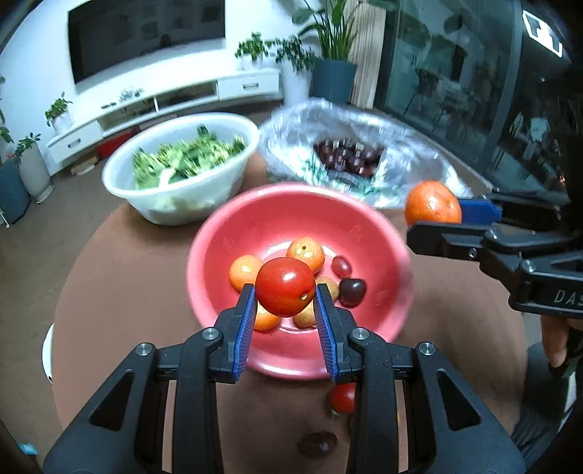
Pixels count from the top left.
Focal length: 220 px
Input: how far away is pixel 114,316 from the camera in this shot
a. 19 cm
b. 12 cm
c. 29 cm
d. 44 cm
Output: a
Input: how far away is pixel 460,305 from the camera in this shot
a. 43 cm
b. 21 cm
c. 10 cm
Output: b
Input: how far away is pixel 370,135 from the camera in this shot
a. 66 cm
b. 34 cm
Output: b
Input: how far away is pixel 262,101 from the camera in this shot
a. 202 cm
b. 123 cm
c. 332 cm
Output: a
Input: how far away is pixel 347,136 from the camera in this shot
a. 21 cm
b. 36 cm
c. 12 cm
Output: b
